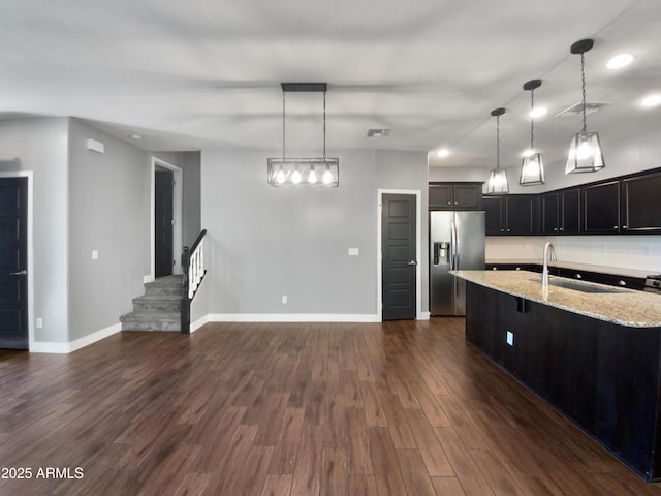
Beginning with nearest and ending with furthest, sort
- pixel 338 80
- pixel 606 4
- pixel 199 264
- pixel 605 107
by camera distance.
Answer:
pixel 606 4
pixel 338 80
pixel 605 107
pixel 199 264

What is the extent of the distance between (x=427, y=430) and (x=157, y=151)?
571 centimetres

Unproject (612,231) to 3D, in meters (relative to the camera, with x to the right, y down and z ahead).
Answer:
(4.28, -0.24, 4.43)

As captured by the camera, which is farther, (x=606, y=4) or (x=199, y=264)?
(x=199, y=264)

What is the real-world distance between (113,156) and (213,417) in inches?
161

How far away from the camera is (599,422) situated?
2010 mm

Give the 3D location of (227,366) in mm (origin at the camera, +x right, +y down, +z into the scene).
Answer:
(-1136, 1308, 3238)

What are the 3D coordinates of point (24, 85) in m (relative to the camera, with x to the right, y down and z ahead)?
(-2.97, -1.58, 2.84)

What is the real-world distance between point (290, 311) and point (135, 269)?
2.64 metres

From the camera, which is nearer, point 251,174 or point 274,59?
point 274,59

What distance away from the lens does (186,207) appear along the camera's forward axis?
606 cm

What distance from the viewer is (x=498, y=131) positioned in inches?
162

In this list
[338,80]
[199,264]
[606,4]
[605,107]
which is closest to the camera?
[606,4]

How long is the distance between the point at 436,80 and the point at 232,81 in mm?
1917

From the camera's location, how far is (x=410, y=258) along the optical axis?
5035 millimetres

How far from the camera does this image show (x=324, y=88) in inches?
112

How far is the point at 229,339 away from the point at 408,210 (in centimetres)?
348

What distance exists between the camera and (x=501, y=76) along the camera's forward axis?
2.71 metres

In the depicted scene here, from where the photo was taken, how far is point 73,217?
3.71m

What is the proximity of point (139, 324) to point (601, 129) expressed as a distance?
731 cm

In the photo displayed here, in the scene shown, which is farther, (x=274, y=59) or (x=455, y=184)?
(x=455, y=184)

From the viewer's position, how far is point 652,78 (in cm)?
272

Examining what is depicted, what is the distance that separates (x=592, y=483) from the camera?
168 cm
